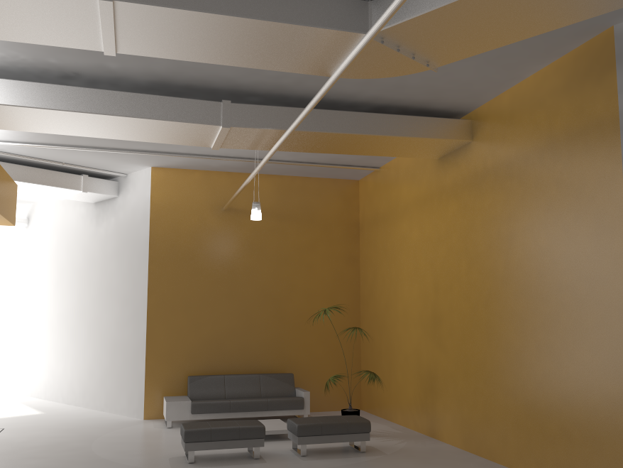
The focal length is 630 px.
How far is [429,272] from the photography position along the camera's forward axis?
949cm

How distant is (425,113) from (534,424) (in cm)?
418

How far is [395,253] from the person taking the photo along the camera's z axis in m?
10.8

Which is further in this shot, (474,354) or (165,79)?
(474,354)

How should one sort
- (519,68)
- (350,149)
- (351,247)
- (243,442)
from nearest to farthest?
(519,68) < (243,442) < (350,149) < (351,247)

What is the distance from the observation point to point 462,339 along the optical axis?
847cm

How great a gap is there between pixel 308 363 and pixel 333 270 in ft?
6.04

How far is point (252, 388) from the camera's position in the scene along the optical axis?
11.1m

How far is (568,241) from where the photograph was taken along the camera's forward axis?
21.2 ft

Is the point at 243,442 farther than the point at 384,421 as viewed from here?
No

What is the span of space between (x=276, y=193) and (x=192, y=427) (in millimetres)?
5479

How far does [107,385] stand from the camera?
11.9 metres

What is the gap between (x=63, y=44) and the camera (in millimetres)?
5507

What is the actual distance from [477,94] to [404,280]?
11.7 feet

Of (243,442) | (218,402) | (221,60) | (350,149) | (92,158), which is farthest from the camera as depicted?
(92,158)

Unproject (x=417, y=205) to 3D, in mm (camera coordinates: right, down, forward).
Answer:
(1685, -450, 9982)

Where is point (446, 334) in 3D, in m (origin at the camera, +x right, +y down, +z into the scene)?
(1.92, 1.42, 8.90)

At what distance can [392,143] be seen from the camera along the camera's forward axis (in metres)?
8.41

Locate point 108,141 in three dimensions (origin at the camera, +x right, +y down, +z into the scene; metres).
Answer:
(-3.17, -1.44, 9.91)

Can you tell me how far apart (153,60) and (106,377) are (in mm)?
7244

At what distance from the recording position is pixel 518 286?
7284 millimetres

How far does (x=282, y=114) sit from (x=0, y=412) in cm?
845
